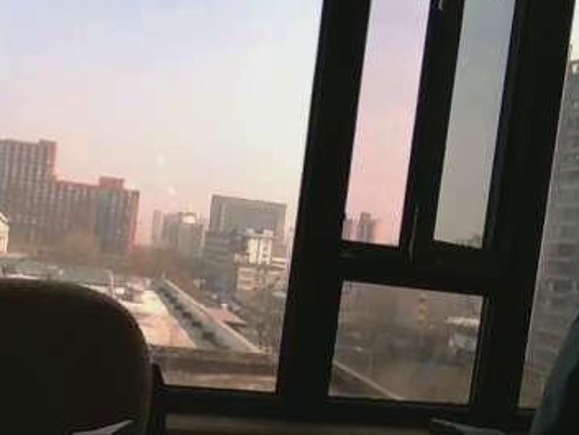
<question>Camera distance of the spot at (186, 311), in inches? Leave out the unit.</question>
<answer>54.6</answer>
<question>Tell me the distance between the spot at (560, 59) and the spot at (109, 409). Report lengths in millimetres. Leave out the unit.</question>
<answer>1404</answer>
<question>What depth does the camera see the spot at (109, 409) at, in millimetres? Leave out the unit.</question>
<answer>720</answer>
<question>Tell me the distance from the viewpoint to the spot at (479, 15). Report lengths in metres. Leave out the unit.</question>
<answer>1.608</answer>
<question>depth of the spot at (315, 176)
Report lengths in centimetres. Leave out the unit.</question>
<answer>147.5</answer>
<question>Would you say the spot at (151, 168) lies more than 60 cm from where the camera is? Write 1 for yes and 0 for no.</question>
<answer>1</answer>
